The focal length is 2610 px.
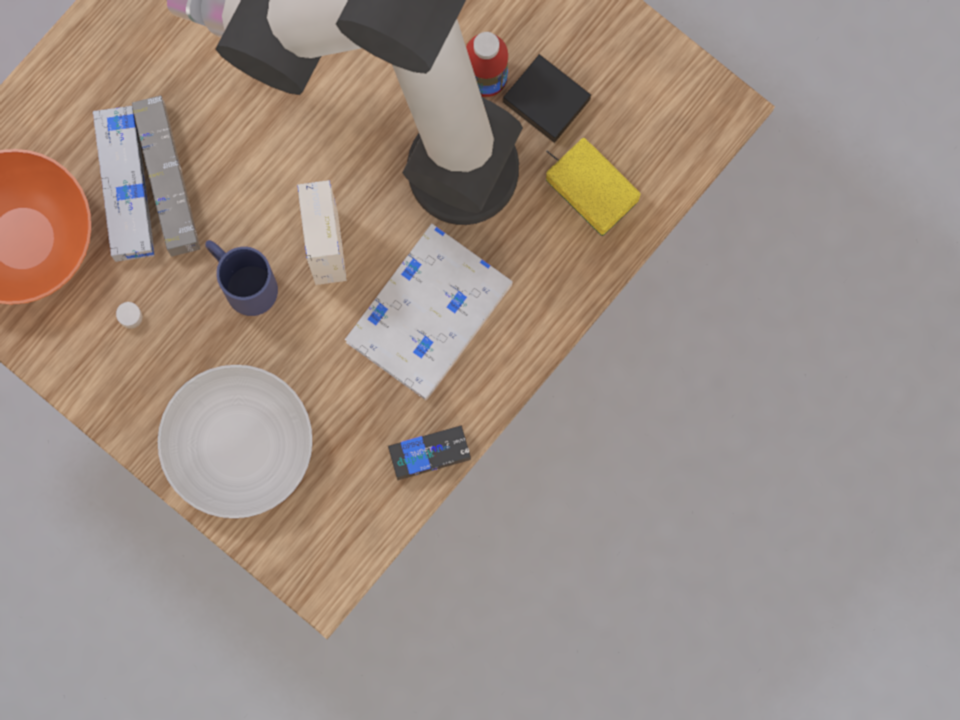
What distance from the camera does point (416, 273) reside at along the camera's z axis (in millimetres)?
3205

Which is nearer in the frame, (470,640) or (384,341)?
(384,341)

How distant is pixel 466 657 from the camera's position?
3.916 meters

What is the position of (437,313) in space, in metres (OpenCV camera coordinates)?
(-0.052, -0.057, 3.198)

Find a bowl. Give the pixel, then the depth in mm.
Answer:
(234,441), 3193 mm

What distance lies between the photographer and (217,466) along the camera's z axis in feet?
10.459

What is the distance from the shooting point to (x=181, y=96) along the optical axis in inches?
128.54

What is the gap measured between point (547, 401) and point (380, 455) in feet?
2.676

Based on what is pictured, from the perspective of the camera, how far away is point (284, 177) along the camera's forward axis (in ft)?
10.658

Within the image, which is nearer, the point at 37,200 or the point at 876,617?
the point at 37,200

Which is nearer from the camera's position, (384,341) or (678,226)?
(384,341)

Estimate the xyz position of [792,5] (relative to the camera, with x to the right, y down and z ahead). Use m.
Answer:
(0.488, -0.554, 4.074)

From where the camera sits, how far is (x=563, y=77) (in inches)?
127.53

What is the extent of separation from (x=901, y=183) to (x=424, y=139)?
1249 mm

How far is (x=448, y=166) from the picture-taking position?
306.6 centimetres

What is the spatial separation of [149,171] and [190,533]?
35.11 inches

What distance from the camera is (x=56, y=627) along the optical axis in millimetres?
3923

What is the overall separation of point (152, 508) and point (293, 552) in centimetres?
82.1
